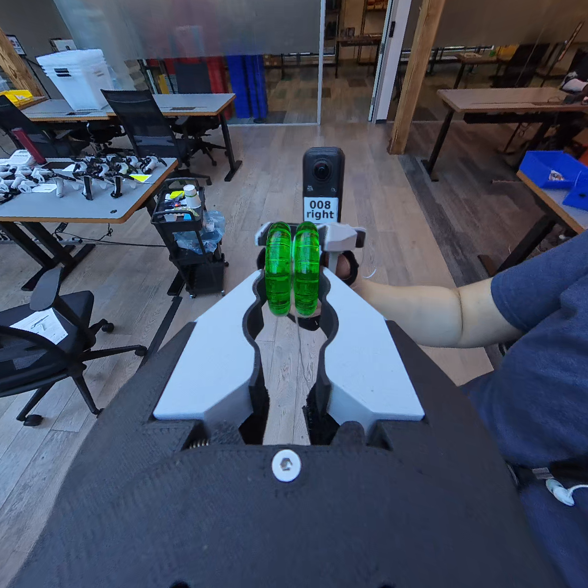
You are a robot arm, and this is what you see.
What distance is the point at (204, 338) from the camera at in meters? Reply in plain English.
Estimated at 0.09 m.
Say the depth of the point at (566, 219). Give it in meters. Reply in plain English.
I'd say 1.29 m.
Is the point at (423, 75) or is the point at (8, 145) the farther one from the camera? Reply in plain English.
The point at (8, 145) is deeper.
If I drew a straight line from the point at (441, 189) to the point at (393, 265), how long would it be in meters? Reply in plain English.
My estimate is 1.48 m.
